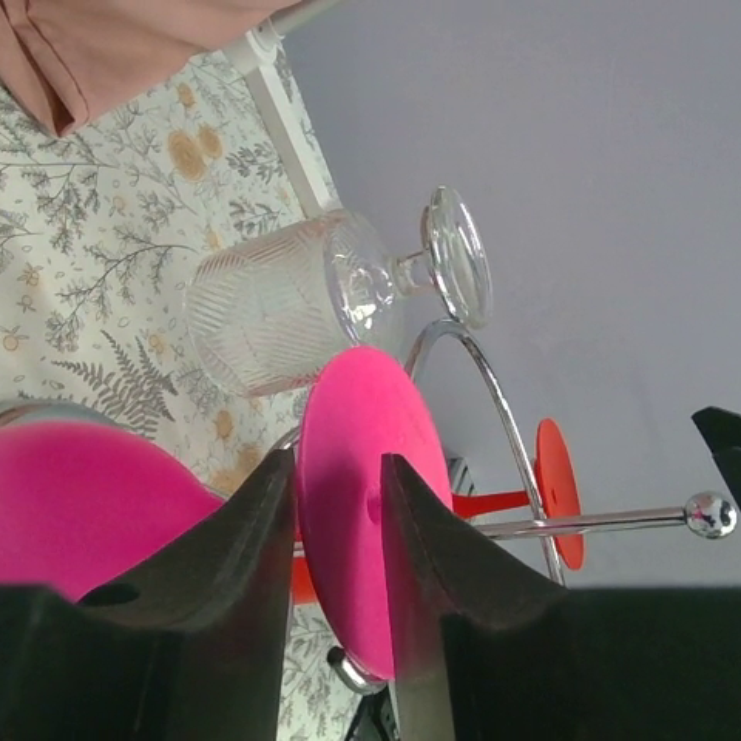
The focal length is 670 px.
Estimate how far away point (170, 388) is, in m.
0.45
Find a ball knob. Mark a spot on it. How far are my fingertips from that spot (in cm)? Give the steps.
Where the fingertips would meet: pixel (339, 461), depth ≈ 14.9 cm
Ball knob: pixel (712, 513), depth ≈ 19.0 cm
Ahead = object depth − fingertip depth = 19.0 − 14.9 = 4.1 cm
Right of the fingertips ≈ 10.7 cm
Down from the fingertips ≈ 2.1 cm
Straight-line distance = √(ahead² + right² + down²) = √(4.1² + 10.7² + 2.1²) = 11.6 cm
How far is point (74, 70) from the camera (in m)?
0.40
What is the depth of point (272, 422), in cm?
54.3
